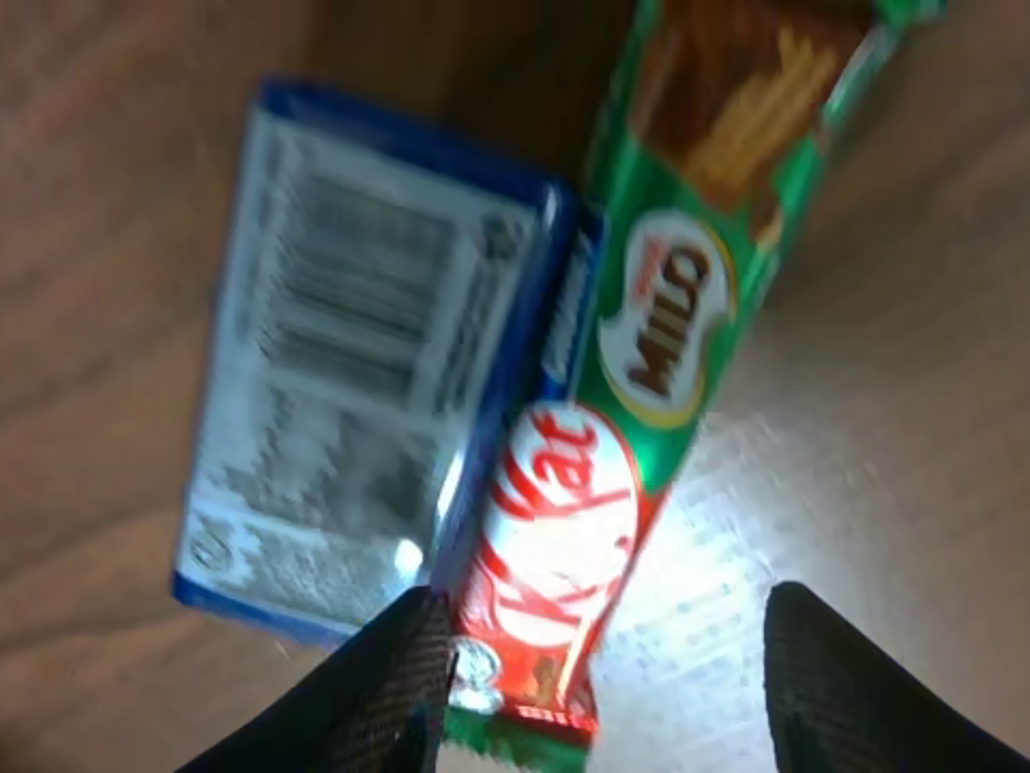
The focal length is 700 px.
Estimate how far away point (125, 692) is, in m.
0.140
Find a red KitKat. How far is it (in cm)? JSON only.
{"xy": [550, 527], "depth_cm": 9.9}
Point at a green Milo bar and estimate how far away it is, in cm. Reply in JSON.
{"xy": [700, 280], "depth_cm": 8.7}
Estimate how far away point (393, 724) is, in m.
0.078
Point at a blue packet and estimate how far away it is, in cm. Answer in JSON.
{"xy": [355, 368], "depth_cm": 9.1}
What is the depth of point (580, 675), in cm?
11.3
